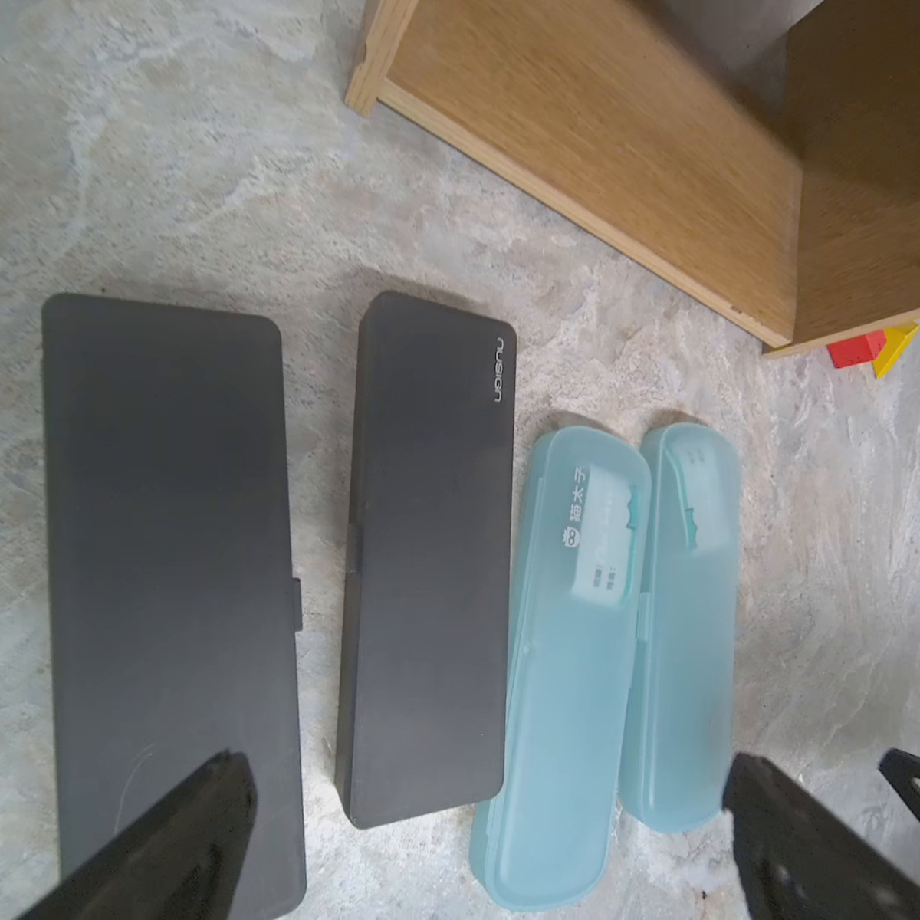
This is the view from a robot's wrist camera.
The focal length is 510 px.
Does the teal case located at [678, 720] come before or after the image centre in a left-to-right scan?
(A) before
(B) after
(B) after
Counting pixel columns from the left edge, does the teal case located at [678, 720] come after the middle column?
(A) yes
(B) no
(A) yes
